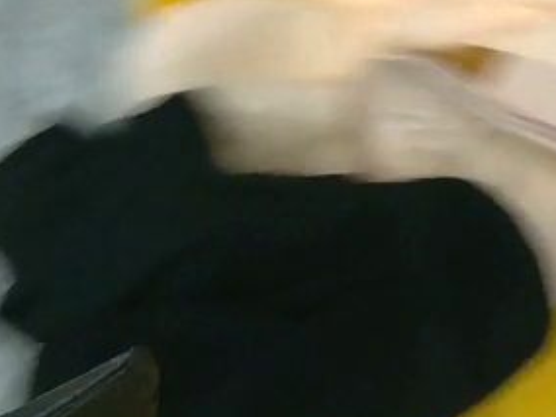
Measure the straight-line distance from the spot at pixel (349, 49) to the spot at pixel (488, 6). Use centimeters. A rough figure will do. Just the number.
Answer:
6
What's the front-to-back distance from the spot at pixel (294, 235) to the spot at pixel (32, 91), relative to the camera? Use centimeters. A rough figure will do. Just the number.
Answer:
15
Is the spot at pixel (490, 370) out past 40 cm from the camera?
Answer:
Nope.
Camera-to-spot at pixel (349, 49) range? Use centimeters. A rough figure will do. Just the number.
Answer:
34
Does the camera see the spot at pixel (463, 106) at a greater distance than the spot at pixel (210, 357)?
Answer:
Yep.
What is the Euclidean distance between the spot at pixel (294, 235) and the spot at pixel (463, 106)? Use centimeters. A rough figure will do. Just the number.
Answer:
9
What is the distance between the camera and the spot at pixel (488, 6)? Use centimeters. A rough figure will do. Just the number.
Answer:
32
Estimate, in the real 3D scene, the distance from the spot at pixel (490, 370) to the spot at pixel (32, 91). Use centimeters. A rough figure will do. Just the number.
Answer:
28
